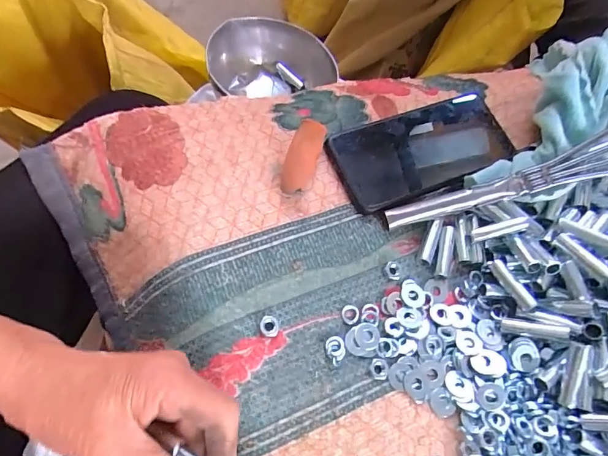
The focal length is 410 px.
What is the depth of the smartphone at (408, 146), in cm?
35.5
